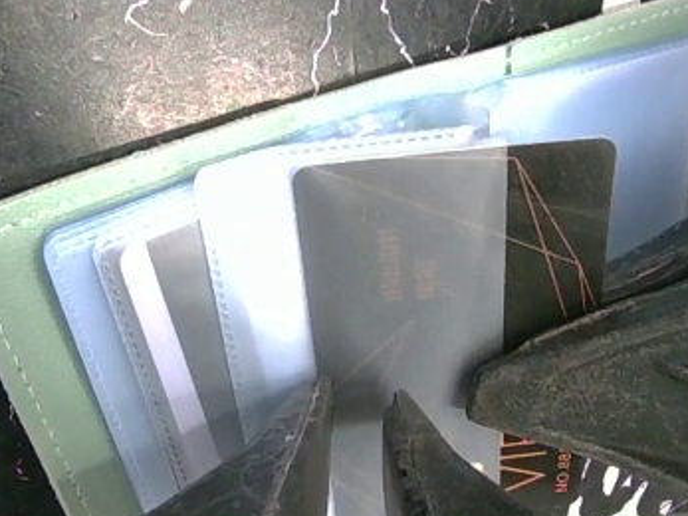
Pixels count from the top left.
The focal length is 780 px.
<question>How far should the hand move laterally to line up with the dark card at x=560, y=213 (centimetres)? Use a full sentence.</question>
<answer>Taken left-right from the claw, the dark card at x=560, y=213 is located 3.6cm right.</answer>
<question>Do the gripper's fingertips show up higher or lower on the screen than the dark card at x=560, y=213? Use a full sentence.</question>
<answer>In the picture, the gripper's fingertips appear lower than the dark card at x=560, y=213.</answer>
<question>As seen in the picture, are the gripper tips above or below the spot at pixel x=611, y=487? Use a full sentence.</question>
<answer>The gripper tips appear above the spot at pixel x=611, y=487 in the picture.</answer>
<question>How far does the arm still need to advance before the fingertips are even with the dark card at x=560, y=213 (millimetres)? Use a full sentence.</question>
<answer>The fingertips would come level with the dark card at x=560, y=213 after a forward move of 17mm.</answer>
